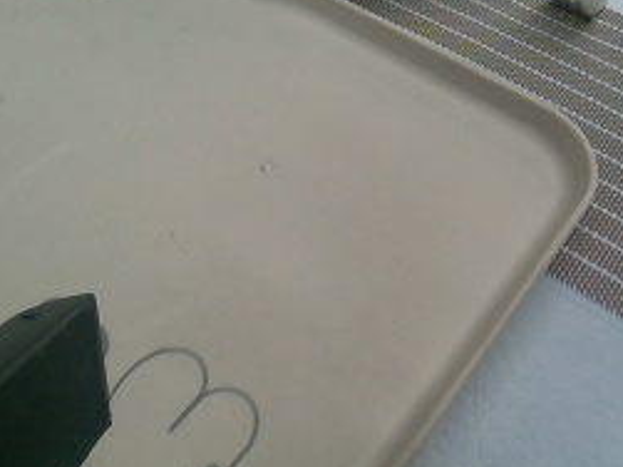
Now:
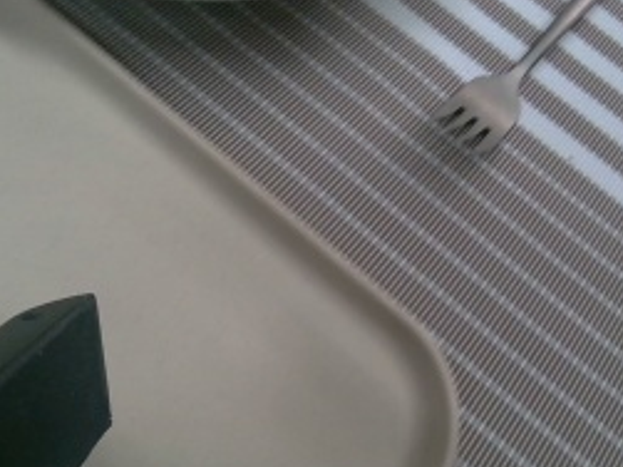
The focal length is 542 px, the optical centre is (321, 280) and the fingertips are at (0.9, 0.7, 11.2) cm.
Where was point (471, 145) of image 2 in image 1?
[570, 22]
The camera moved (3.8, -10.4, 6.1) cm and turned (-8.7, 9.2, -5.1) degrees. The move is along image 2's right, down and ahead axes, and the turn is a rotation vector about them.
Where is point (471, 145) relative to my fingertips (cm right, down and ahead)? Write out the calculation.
Match in image 1: (570, 22)
Lens distortion: small
With the camera's turn undone = (570, 22) rotated by (8.7, -9.2, 5.1) degrees = (512, -46)
Parallax in y = -46 − 145 = -191 px
Pixels from centre = -46 − 280 = -326 px
Depth = (focal length × move down − pixels from centre × move ahead) / parallax = (542 × (-10.4) − (-326) × 6.1) / (-191) = (-5636.8 − (-1988.6)) / (-191) = -3648.2 / (-191) = 19.1 cm
Right of the camera = (x − centre x) × depth / focal length = (471 − 321) × 19.1 / 542 = 5.3 cm
Down from the camera = (y − centre y) × depth / focal length = (145 − 280) × 19.1 / 542 = -4.8 cm
Offset = (right, down, depth) − fingertips = (5.3, -4.8, 19.1) − (0.9, 0.7, 11.2) = (4.4, -5.5, 7.9) cm
Is that point where the fingertips would close? no
